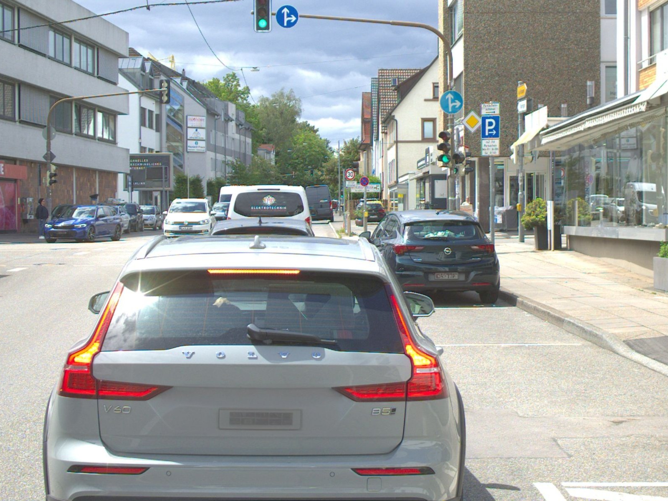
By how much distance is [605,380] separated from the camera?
44.6 ft

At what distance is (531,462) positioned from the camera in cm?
934

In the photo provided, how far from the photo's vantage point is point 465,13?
62.5 m

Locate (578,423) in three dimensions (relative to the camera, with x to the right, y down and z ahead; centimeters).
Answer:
(187, 131, 1099)

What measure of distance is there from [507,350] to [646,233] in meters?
10.5

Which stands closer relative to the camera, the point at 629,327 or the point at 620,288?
the point at 629,327

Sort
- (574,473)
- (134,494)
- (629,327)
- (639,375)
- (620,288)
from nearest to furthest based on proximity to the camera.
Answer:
(134,494)
(574,473)
(639,375)
(629,327)
(620,288)

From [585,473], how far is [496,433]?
5.70ft

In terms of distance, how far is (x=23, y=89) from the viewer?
6801 cm

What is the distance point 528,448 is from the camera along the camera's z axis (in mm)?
9932

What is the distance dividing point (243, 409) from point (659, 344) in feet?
35.5

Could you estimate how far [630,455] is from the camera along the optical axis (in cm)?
957

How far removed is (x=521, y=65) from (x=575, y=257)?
22291 mm

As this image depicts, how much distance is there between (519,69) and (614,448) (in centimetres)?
4420

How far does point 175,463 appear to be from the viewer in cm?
564

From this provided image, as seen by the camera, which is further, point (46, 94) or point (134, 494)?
point (46, 94)

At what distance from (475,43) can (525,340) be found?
123ft

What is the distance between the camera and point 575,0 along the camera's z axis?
174 feet

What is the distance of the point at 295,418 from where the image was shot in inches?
226

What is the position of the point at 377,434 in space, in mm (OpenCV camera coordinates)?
(171, 724, 5656)

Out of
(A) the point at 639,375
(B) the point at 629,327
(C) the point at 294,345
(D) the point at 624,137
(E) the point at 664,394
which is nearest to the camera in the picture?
(C) the point at 294,345

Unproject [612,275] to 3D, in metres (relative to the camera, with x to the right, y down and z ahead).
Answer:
(5.22, 0.47, 26.84)

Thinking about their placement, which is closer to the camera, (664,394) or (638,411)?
(638,411)
